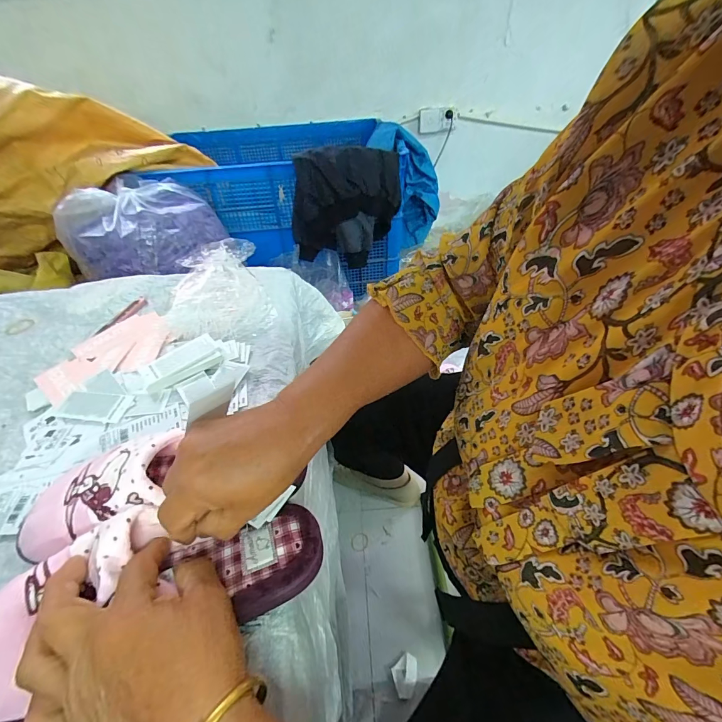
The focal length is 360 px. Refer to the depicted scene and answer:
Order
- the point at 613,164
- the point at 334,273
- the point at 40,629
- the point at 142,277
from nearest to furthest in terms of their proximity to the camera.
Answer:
1. the point at 613,164
2. the point at 40,629
3. the point at 142,277
4. the point at 334,273

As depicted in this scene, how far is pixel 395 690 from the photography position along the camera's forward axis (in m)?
0.619

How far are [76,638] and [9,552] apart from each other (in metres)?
0.186

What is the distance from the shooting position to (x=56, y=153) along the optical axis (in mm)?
1009

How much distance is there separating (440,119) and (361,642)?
1880mm

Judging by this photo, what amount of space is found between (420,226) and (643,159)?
1498mm

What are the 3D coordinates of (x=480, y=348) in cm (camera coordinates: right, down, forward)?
(9.2, -0.9, 27.3)

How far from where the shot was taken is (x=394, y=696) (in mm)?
612

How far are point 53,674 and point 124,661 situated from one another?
52 mm

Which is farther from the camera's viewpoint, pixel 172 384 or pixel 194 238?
pixel 194 238

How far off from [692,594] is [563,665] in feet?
0.338

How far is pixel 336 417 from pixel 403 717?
638mm

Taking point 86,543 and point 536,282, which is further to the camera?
point 86,543

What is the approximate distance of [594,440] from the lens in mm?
178

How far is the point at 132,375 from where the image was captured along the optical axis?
45.9 cm

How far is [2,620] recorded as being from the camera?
0.241 meters

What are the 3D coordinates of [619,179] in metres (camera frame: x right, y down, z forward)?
(0.129, -0.090, 0.178)

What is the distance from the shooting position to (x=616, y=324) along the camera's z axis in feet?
0.579

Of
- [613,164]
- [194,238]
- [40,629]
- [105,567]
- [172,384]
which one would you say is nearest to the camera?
[613,164]

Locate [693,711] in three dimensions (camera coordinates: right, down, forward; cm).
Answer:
(13.4, 14.1, 14.4)

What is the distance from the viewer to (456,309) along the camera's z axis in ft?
1.006

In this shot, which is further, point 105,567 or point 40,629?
point 105,567

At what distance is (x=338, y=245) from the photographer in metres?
1.255
